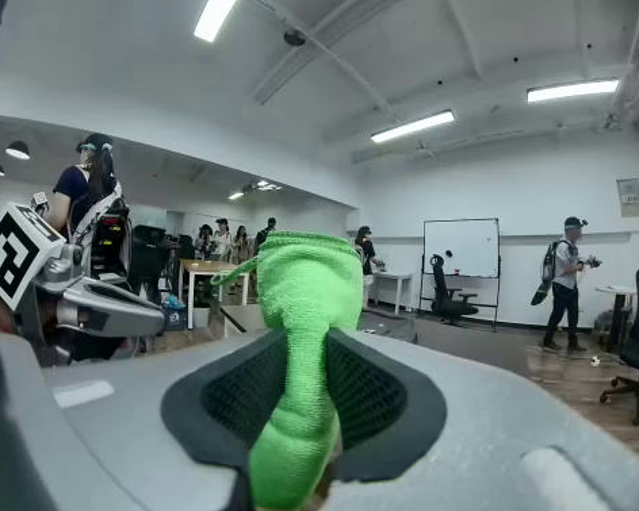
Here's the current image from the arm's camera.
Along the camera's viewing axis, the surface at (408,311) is 3.76 m out.
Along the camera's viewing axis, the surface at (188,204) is 5.11 m out.
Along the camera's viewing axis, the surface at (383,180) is 4.12 m out.
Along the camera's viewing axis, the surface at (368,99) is 2.47 m out.
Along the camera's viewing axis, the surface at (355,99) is 2.50 m out.
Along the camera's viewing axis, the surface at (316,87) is 2.29 m out.
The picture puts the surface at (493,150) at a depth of 2.56 m.
